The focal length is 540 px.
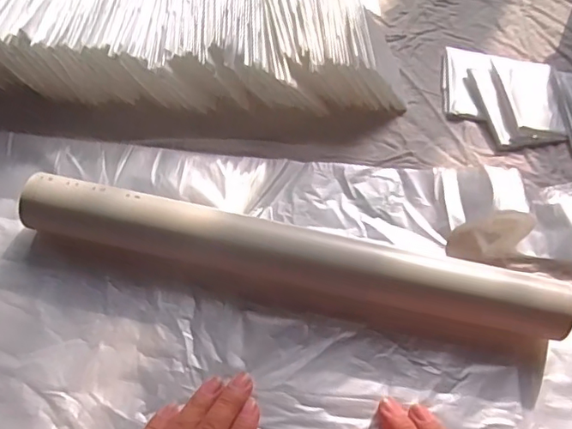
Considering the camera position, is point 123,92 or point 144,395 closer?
point 144,395

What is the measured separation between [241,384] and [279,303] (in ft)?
0.19

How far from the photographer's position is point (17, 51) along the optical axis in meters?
0.41

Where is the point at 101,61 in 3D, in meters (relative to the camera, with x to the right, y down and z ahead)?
(-0.141, -0.118, 0.420)

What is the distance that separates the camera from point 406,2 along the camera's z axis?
537 millimetres

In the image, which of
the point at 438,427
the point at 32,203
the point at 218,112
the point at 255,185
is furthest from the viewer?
the point at 218,112

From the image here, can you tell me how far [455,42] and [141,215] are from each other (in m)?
0.34

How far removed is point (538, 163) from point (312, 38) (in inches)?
8.38

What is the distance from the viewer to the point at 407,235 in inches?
15.47

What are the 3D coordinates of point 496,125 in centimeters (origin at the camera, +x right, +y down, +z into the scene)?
(17.9, -7.5, 45.1)

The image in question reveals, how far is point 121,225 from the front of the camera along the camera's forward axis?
1.188 ft

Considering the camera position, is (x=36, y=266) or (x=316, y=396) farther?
(x=36, y=266)

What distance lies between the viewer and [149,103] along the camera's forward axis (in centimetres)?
45.9

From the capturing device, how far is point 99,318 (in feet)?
1.17

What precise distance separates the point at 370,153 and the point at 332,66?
7.5cm

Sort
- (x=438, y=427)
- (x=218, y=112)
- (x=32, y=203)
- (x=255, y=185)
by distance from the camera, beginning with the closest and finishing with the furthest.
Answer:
(x=438, y=427), (x=32, y=203), (x=255, y=185), (x=218, y=112)

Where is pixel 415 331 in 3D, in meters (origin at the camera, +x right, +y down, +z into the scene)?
(0.086, 0.078, 0.356)

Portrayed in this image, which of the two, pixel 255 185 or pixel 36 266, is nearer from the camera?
pixel 36 266

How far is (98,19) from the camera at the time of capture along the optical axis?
1.389 ft

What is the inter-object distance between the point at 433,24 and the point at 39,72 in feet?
1.17

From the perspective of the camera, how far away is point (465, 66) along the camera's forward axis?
1.592ft

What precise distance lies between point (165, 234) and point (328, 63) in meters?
0.18

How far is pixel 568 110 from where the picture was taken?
18.05 inches
